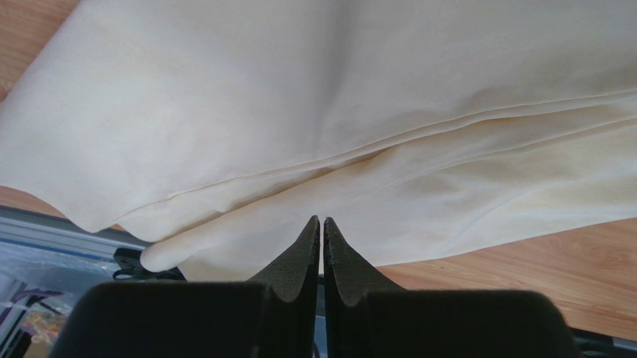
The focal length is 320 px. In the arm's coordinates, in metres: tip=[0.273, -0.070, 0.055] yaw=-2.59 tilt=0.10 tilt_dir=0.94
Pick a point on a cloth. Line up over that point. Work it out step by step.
Cloth: pixel (217, 118)
Where the gripper would land: (330, 149)
Error right in the picture: about -0.060 m
Error up in the picture: about 0.017 m
Picture right, in the arm's axes = (cos(yaw), sin(yaw)) = (cos(-2.59), sin(-2.59)) = (-0.852, -0.524)
Picture up, in the arm's axes = (-sin(yaw), cos(yaw)) = (0.524, -0.852)
Move = error right * picture right + error up * picture up = -0.060 * (-0.852, -0.524) + 0.017 * (0.524, -0.852) = (0.060, 0.017) m
Target = tip + move = (0.273, -0.070) + (0.060, 0.017) = (0.333, -0.053) m
Distance to move = sqrt(0.060^2 + 0.017^2) = 0.062 m
Already lined up (within 0.02 m)? 0.062 >= 0.02, so no
